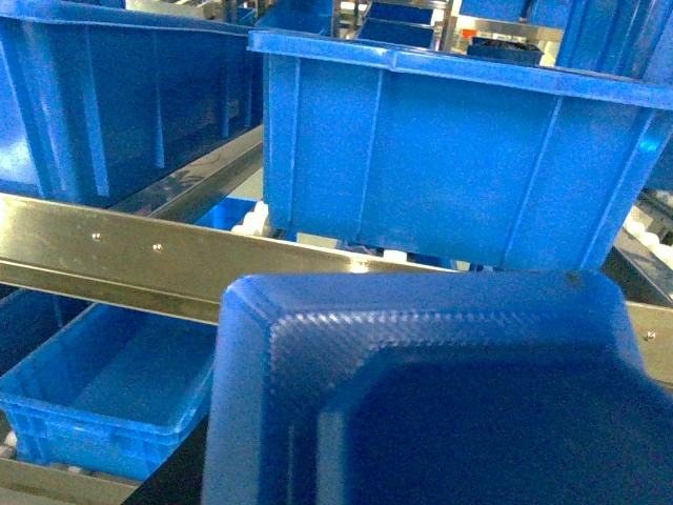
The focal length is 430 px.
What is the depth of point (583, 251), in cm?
37.3
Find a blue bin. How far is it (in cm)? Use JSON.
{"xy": [531, 188], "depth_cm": 35.1}
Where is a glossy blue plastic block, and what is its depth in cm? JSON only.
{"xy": [403, 388], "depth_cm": 5.6}
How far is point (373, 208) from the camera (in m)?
0.383
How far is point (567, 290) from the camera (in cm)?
7.3
